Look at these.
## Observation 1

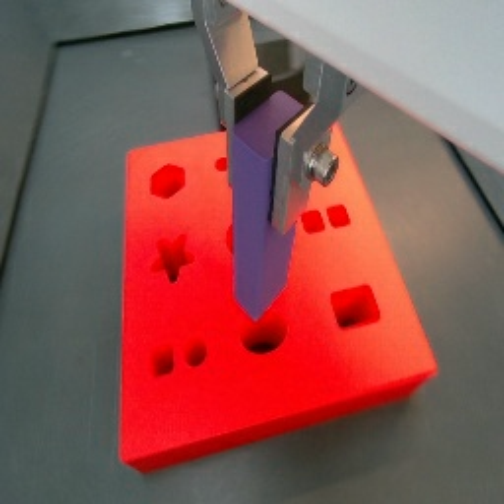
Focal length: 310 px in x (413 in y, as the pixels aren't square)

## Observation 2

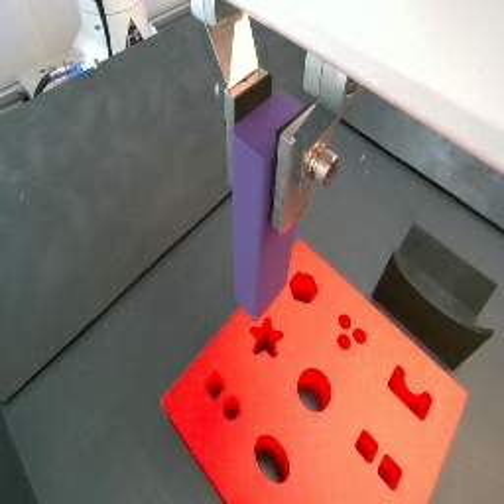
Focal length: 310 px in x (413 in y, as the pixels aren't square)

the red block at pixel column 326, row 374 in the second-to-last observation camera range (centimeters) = 22.3
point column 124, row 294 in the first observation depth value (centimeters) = 25.3
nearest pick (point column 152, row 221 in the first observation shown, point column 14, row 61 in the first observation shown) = point column 152, row 221 in the first observation shown
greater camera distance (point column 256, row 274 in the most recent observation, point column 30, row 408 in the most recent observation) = point column 30, row 408 in the most recent observation
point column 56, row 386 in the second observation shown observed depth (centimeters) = 36.7
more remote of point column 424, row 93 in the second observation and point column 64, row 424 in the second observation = point column 64, row 424 in the second observation
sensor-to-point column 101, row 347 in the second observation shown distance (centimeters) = 39.1
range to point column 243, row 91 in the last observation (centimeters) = 12.9
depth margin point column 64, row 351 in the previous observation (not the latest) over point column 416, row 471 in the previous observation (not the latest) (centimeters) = 4.6
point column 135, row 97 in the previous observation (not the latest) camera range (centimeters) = 44.7
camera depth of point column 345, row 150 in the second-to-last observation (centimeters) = 32.0
